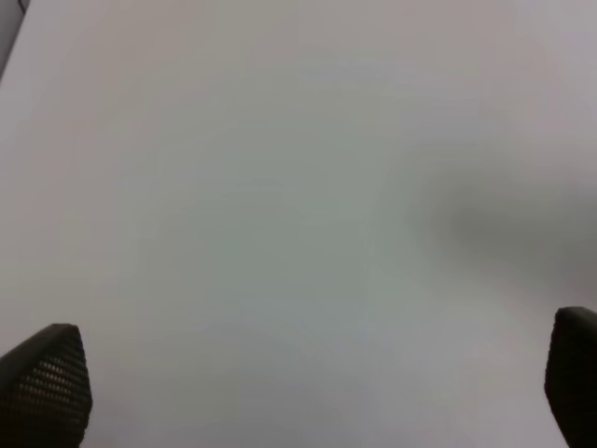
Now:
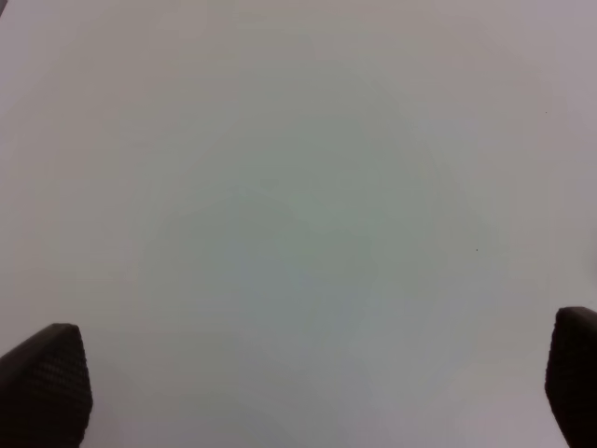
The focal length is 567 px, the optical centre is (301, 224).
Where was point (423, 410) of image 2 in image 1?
[433, 387]
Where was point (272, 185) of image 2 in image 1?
[276, 188]
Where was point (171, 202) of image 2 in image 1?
[183, 212]
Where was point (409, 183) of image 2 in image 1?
[405, 176]
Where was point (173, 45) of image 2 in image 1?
[174, 64]
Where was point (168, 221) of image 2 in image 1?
[181, 230]
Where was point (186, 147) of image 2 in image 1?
[192, 159]
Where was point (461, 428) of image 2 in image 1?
[469, 402]
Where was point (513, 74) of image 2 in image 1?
[499, 62]
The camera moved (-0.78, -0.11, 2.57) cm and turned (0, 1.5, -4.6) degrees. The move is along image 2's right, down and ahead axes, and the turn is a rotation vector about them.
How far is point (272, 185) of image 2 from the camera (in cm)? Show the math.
Match in image 1: (276, 188)
Lens distortion: small
Corrected for the turn = (276, 188) rotated by (0, -1.5, 4.6) degrees = (264, 185)
Disparity in x = 264 - 272 = -8 px, too small to triangulate
Depth by eye ~ 43.9 cm
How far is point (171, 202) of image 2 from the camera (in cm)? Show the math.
Match in image 1: (183, 212)
Lens distortion: small
Corrected for the turn = (183, 212) rotated by (0, -1.5, 4.6) degrees = (169, 202)
Disparity in x = 169 - 171 = -2 px, too small to triangulate
Depth by eye ~ 42.5 cm
